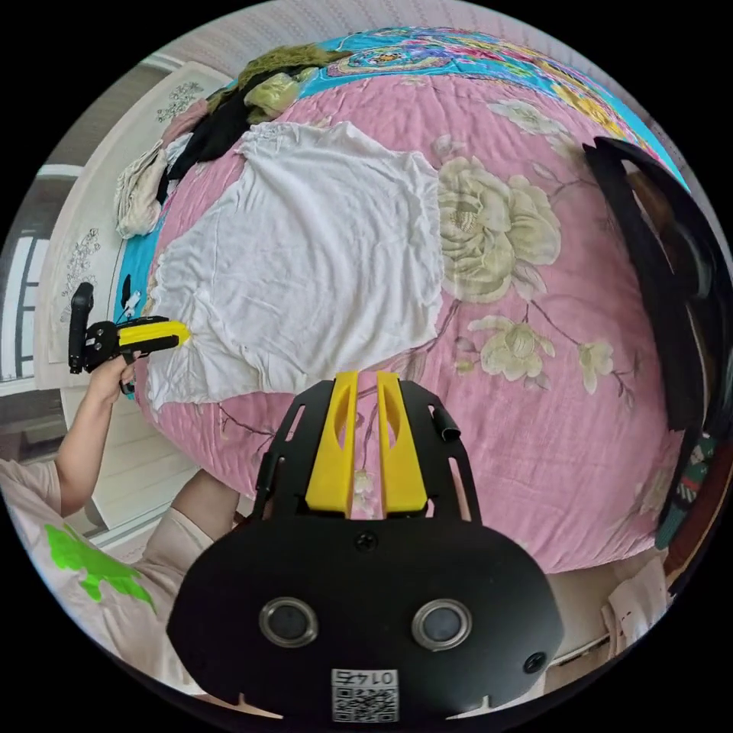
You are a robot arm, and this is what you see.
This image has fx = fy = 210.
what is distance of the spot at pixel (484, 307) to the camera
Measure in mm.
178 millimetres.
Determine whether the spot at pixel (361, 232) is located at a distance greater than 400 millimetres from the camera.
No.
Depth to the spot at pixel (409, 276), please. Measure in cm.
19.9 centimetres.
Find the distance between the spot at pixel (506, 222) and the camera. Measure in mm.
160 millimetres.
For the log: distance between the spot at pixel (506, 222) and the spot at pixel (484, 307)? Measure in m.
0.103 metres.
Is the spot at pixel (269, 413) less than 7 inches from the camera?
No.
